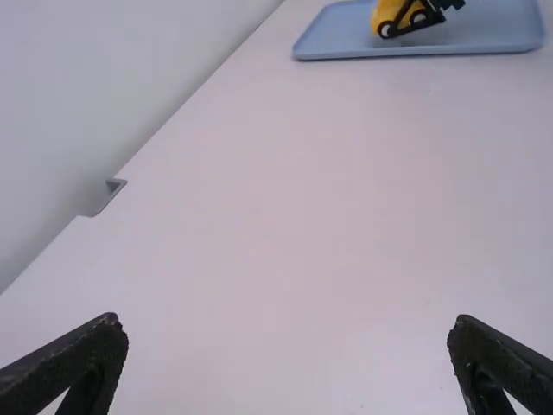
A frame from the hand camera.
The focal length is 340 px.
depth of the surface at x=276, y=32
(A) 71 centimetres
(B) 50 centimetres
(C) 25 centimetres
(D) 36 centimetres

(A)

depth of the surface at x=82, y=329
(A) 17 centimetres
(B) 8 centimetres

(B)

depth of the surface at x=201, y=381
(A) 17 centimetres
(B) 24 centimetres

(B)

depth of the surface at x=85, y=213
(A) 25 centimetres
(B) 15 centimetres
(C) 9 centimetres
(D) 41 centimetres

(D)

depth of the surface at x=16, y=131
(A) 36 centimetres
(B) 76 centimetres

(A)

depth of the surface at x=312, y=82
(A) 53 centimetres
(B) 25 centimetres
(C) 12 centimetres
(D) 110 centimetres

(A)

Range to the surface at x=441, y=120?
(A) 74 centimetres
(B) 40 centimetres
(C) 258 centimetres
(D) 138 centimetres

(B)

